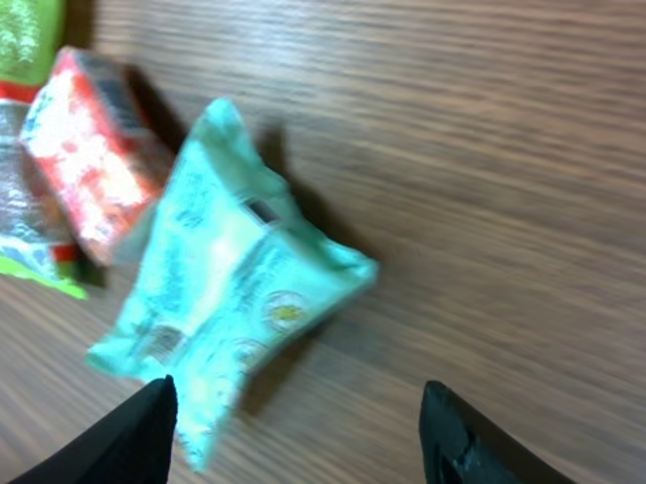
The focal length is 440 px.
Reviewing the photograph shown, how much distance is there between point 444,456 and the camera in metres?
0.081

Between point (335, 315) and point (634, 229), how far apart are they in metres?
0.092

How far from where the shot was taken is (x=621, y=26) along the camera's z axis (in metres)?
0.112

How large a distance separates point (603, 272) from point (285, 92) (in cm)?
11.3

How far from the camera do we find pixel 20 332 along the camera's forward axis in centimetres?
25.8

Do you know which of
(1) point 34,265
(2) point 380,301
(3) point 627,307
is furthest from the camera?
(1) point 34,265

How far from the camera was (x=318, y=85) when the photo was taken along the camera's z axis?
0.149 m

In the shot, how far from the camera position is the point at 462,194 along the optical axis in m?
0.134

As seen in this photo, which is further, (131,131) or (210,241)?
(131,131)

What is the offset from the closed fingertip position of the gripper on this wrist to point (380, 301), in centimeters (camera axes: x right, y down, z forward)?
(2.5, -1.4, 5.7)

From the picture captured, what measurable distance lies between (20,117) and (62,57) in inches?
1.72

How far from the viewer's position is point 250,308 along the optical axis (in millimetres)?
128

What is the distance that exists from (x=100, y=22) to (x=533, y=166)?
0.616 ft

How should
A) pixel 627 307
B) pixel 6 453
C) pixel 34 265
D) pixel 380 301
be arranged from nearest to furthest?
pixel 627 307
pixel 380 301
pixel 34 265
pixel 6 453

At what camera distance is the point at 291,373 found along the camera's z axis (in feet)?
0.566

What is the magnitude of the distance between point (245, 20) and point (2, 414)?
1.004 ft

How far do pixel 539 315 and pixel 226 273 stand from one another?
9.2 centimetres

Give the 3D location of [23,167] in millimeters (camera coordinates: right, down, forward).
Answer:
(-136, -34, 189)

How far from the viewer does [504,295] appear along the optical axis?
0.134m

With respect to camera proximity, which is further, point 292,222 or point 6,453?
point 6,453

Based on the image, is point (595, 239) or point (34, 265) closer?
point (595, 239)

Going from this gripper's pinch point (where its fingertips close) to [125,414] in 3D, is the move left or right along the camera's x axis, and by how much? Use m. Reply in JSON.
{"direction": "left", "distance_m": 0.028}

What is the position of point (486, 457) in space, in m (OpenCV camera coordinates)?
(0.024, 0.031, 0.064)

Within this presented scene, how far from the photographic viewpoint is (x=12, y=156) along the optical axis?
0.187 m

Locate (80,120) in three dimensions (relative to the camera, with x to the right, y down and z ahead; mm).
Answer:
(-91, -46, 157)

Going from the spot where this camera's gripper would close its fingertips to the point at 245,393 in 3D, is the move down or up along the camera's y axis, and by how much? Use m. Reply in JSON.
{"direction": "down", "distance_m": 0.030}

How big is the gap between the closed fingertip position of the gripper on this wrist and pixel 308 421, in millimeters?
86
